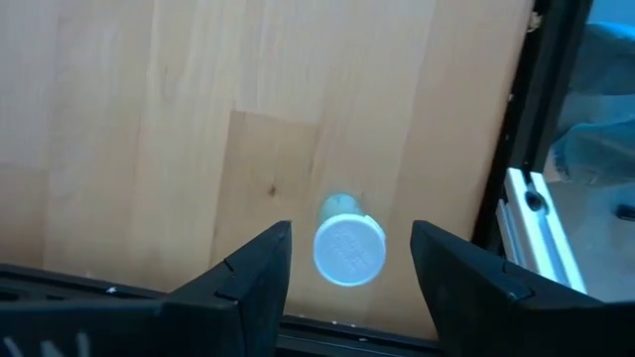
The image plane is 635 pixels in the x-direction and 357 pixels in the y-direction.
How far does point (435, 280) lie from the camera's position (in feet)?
0.280

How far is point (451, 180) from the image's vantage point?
0.589 feet

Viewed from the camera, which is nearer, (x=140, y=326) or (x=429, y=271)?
(x=140, y=326)

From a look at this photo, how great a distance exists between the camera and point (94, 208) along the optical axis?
0.179m

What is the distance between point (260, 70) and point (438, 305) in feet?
0.458

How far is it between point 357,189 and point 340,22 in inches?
3.51

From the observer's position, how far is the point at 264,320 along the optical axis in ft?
0.257

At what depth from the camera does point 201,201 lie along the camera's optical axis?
179 millimetres

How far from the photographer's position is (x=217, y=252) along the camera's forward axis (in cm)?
18.3

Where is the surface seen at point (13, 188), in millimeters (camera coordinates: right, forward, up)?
(-170, 176, -4)

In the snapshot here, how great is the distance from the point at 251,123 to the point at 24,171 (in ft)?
0.422

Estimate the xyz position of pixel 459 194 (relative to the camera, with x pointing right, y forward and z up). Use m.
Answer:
(0.079, 0.181, -0.007)

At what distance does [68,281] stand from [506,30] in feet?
0.902

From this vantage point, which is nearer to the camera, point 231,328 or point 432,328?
point 231,328

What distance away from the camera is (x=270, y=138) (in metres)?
0.174

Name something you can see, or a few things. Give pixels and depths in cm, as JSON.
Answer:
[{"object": "white-capped bottle", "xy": [347, 249], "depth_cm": 12.1}, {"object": "black rail", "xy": [541, 110], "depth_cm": 17.3}]

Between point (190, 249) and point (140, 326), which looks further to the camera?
point (190, 249)

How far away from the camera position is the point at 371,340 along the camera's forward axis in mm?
186
